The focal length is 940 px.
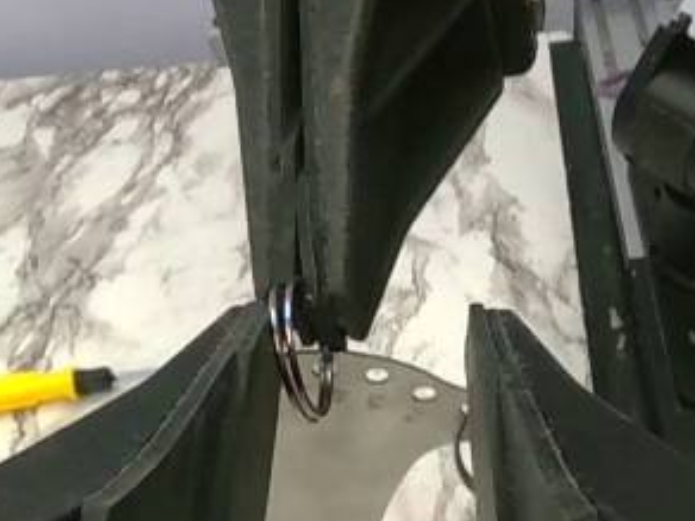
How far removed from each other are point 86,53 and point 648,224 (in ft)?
1.71

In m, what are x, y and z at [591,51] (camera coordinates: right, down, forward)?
(0.189, -0.162, 0.703)

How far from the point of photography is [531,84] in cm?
68.6

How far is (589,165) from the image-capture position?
61.3 centimetres

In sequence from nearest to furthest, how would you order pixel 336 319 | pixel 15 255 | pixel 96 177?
1. pixel 336 319
2. pixel 15 255
3. pixel 96 177

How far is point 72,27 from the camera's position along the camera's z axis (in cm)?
81.1

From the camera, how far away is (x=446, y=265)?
568mm

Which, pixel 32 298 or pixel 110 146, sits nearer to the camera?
pixel 32 298

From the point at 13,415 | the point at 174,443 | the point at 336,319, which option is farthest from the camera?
the point at 13,415

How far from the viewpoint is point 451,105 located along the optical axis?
0.19 metres

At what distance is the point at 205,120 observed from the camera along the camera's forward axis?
2.363 ft

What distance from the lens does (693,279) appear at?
19.86 inches

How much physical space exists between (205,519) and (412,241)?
0.49 meters

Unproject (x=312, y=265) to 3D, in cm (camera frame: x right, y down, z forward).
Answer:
(-0.5, 0.1, 15.3)

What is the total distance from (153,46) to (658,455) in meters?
0.79

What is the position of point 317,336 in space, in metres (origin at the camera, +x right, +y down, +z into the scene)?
(-0.005, 0.012, 0.156)

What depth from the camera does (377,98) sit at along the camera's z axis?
0.16 metres

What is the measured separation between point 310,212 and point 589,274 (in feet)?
1.38

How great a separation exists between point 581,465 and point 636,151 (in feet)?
1.31

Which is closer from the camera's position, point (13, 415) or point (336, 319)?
point (336, 319)

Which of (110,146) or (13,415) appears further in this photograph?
(110,146)

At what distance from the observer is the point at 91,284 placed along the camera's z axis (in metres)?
0.61

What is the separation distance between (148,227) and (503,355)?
54.4 centimetres
